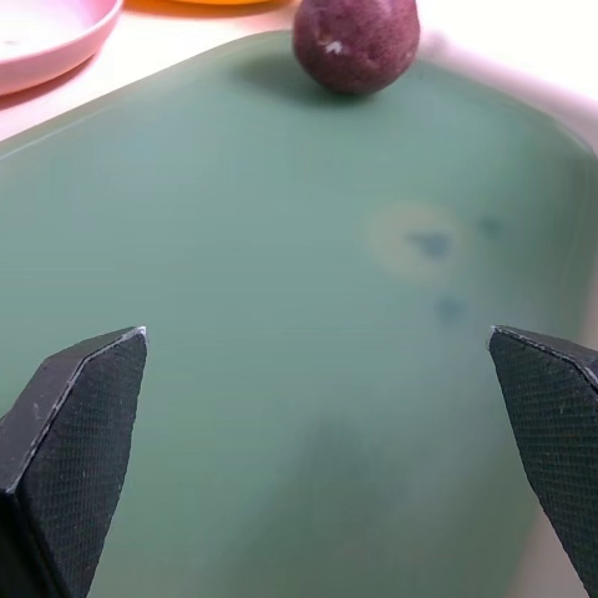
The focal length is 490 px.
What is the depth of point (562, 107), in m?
0.287
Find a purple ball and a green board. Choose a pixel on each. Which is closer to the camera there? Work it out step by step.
Purple ball: at (355, 46), depth ≈ 22.1 cm
Green board: at (283, 480), depth ≈ 12.0 cm
Comparison: 12.0 < 22.1
Answer: green board
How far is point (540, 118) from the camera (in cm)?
26.7
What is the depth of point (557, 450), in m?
0.077
